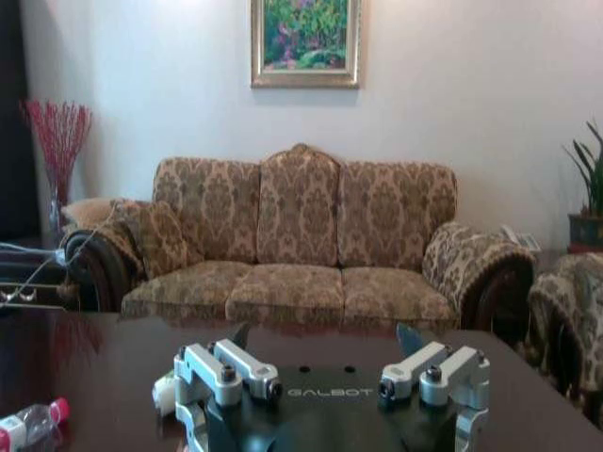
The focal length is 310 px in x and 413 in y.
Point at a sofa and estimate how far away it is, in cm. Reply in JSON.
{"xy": [301, 235], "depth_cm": 195.5}
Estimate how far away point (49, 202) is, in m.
2.441
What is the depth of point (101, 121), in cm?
235.0
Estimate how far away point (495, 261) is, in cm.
130.2
